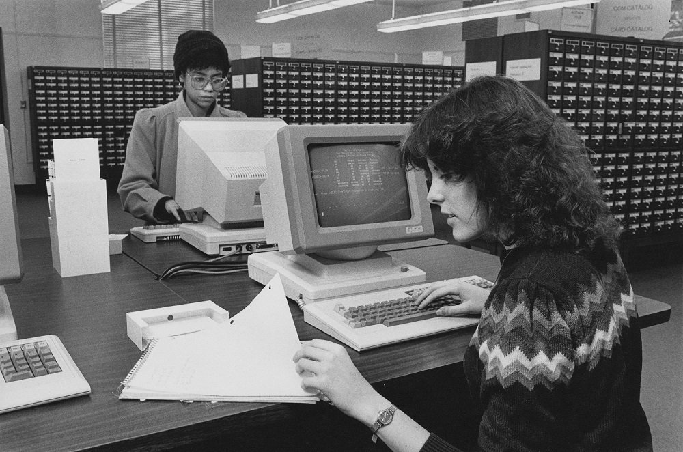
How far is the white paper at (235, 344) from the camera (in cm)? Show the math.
Opposite edges: (118, 397), (318, 397)
True span ≈ 35.6 cm
Span in pixels = 318 − 118 = 200 px
Focal length ≈ 620 px
Depth = focal length × true span ÷ span in pixels = 620 × 35.6 ÷ 200 = 110.4 cm
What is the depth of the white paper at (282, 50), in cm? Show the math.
Opposite edges: (271, 50), (291, 50)
True span ≈ 23.4 cm
Span in pixels = 291 − 271 = 20 px
Depth = focal length × true span ÷ span in pixels = 620 × 23.4 ÷ 20 = 725.4 cm
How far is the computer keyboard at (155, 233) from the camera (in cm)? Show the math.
Opposite edges: (130, 233), (179, 229)
True span ≈ 17.9 cm
Span in pixels = √((179 − 130)² + (233 − 229)²) = 49 px
Depth = focal length × true span ÷ span in pixels = 620 × 17.9 ÷ 49 = 226.5 cm
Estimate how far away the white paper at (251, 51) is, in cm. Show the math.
Opposite edges: (240, 51), (260, 51)
True span ≈ 32.3 cm
Span in pixels = 260 − 240 = 20 px
Depth = focal length × true span ÷ span in pixels = 620 × 32.3 ÷ 20 = 1001.3 cm
